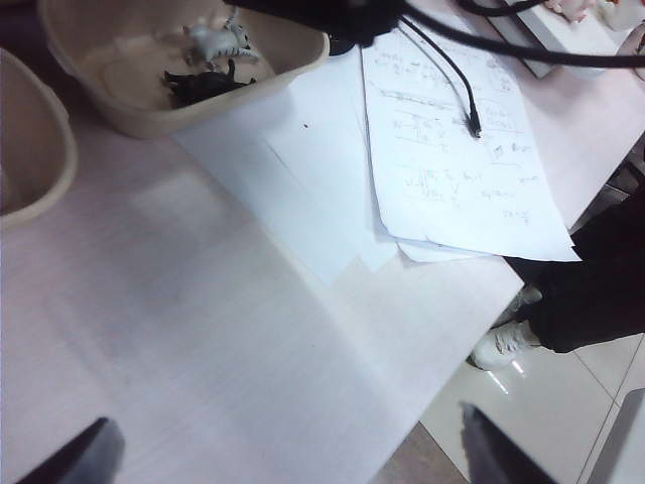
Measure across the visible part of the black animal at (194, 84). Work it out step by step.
Actual span: about 4.4 cm
Edge pixels: (171, 89), (233, 77)
Span in pixels = sqrt((233 - 171)^2 + (89 - 77)^2) = 63 px
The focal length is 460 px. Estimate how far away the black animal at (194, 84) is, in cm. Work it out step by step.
Depth = focal length * actual span / span in pixels = 460 * 4.4 / 63 = 32.1 cm
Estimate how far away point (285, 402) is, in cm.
27.6
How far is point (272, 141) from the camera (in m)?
0.35
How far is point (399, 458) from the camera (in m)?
1.05
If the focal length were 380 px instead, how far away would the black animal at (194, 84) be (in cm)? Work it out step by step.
Depth = focal length * actual span / span in pixels = 380 * 4.4 / 63 = 26.5 cm
